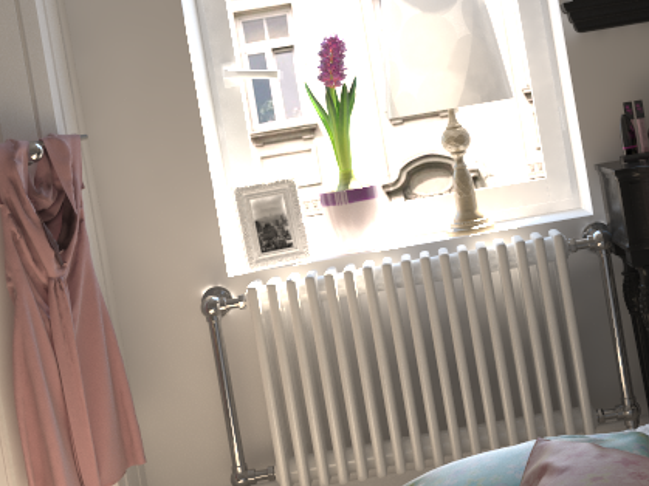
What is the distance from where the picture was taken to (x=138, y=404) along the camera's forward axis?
3.60m

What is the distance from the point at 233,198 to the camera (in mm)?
3577

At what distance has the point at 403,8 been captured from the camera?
135 inches

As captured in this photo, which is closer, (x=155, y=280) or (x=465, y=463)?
(x=465, y=463)

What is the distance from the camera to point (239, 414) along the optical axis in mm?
3583

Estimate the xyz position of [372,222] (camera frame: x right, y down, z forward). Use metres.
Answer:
(0.13, -0.06, 3.57)

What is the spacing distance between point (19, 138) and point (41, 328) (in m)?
0.44

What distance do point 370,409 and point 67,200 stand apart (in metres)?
0.88

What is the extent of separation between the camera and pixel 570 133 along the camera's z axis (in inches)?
144

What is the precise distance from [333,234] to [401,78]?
0.45 m

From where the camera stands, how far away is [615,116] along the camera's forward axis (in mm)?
3450

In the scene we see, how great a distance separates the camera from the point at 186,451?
3.60 metres

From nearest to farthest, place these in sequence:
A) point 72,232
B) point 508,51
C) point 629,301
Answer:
point 72,232 → point 629,301 → point 508,51

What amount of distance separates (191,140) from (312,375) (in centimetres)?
67

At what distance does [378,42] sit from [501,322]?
84cm

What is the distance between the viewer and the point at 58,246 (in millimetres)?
3156

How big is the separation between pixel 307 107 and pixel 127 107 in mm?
504

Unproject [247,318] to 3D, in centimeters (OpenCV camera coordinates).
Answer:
(-19, 19, 356)

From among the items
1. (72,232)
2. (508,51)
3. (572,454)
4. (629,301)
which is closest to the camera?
(572,454)

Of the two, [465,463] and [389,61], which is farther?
[389,61]

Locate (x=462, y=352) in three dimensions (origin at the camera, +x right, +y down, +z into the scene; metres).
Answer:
(0.34, 0.27, 3.37)

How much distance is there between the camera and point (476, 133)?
3.73 metres
